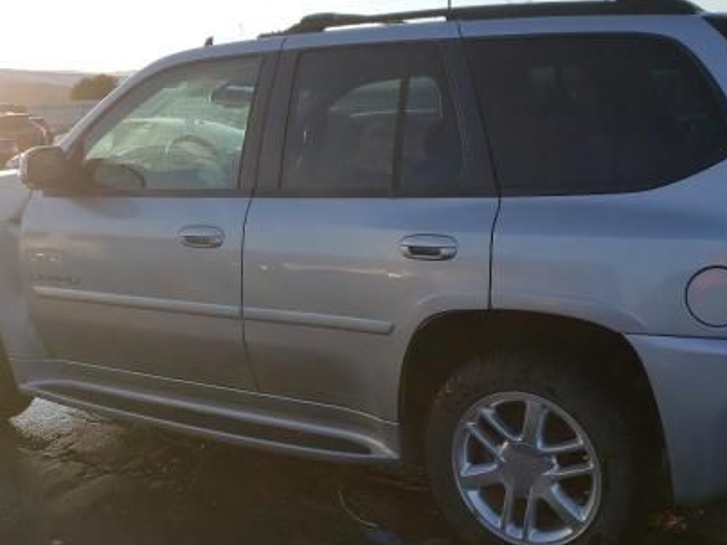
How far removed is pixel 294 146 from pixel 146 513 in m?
1.61

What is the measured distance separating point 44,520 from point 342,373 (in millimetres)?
1445

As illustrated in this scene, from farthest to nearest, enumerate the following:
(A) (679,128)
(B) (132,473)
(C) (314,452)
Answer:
1. (B) (132,473)
2. (C) (314,452)
3. (A) (679,128)

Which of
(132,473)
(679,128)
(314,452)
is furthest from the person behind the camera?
(132,473)

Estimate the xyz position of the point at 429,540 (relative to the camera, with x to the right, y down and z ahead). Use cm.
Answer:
(25, 101, 347)

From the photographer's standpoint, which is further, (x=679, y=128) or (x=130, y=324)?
(x=130, y=324)

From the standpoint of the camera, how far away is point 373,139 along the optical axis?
3.38 m

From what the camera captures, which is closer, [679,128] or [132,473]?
[679,128]

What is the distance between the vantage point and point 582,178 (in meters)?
2.90

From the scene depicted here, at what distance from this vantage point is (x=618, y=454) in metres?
2.86

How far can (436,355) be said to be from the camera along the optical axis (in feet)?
10.6

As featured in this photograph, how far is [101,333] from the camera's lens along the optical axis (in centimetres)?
402

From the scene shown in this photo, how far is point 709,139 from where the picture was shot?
8.94 ft

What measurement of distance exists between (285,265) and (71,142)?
1371 millimetres

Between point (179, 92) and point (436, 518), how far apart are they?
208cm

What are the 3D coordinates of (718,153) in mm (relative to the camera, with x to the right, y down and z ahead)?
(1056, -353, 2692)

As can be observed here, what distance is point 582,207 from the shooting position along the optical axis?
2.85 m

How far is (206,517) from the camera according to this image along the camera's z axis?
12.3ft

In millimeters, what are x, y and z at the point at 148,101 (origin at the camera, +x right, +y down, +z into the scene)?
(-925, -738, 4050)

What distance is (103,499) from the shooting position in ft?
13.1

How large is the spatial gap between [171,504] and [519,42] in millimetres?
2322

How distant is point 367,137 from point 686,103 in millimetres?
1148

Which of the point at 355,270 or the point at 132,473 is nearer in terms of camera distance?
the point at 355,270
